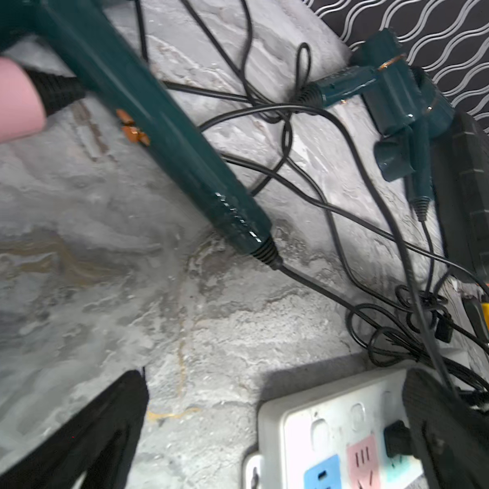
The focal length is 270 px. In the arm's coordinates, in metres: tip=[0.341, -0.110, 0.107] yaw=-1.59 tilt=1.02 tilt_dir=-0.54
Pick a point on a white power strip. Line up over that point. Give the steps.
White power strip: pixel (322, 445)
Spot straight below the gripper: (178, 367)
Error right in the image ≈ 0.089 m
Error up in the image ≈ -0.046 m
Image right, in the arm's axes = (cos(yaw), sin(yaw)) = (cos(-1.59), sin(-1.59)) = (-0.019, -1.000)
Image up, in the arm's axes = (-sin(yaw), cos(yaw)) = (1.000, -0.019)
Move = error right * image right + error up * image up = 0.089 * (-0.019, -1.000) + (-0.046) * (1.000, -0.019) = (-0.048, -0.088) m
New position = tip + move = (0.341, -0.110) + (-0.048, -0.088) = (0.293, -0.198) m
Distance to move = sqrt((-0.048)^2 + (-0.088)^2) = 0.100 m
Lined up before the move (within 0.02 m)? 0.100 >= 0.02, so no
